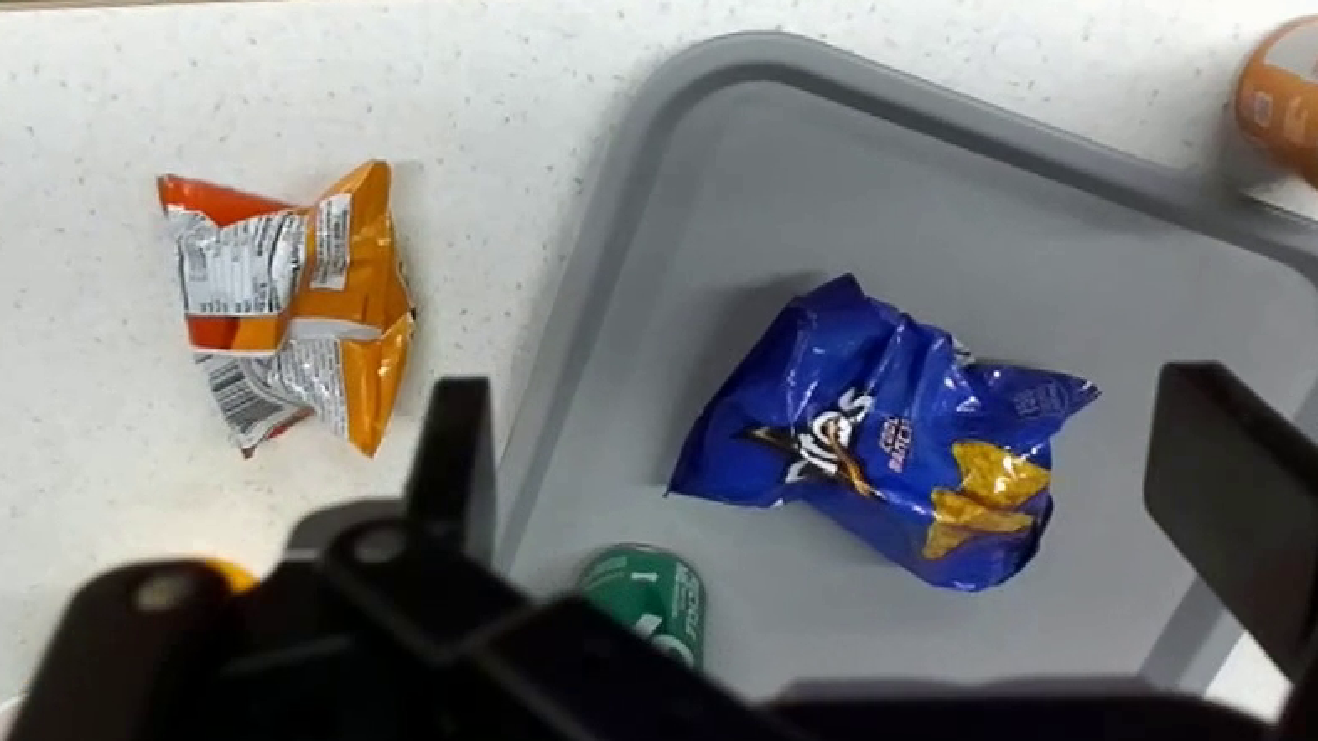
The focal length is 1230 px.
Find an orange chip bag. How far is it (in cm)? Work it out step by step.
Position in the image: (294, 297)
Endpoints: (186, 327), (407, 293)
Size in pixels = sqrt((407 - 186)**2 + (327 - 293)**2) = 224 px
True size ~ 8.5 cm
Depth = focal length * true size / size in pixels = 1230 * 8.5 / 224 = 46.7 cm
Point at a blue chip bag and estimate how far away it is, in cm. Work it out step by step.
Position in the image: (861, 423)
Endpoints: (733, 372), (1050, 495)
Size in pixels = sqrt((1050 - 733)**2 + (495 - 372)**2) = 340 px
True size ~ 12.1 cm
Depth = focal length * true size / size in pixels = 1230 * 12.1 / 340 = 43.8 cm
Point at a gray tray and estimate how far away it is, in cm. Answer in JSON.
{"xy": [802, 166], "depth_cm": 46.7}
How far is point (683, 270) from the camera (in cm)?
48.6
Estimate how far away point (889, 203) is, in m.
0.468
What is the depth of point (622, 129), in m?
0.462
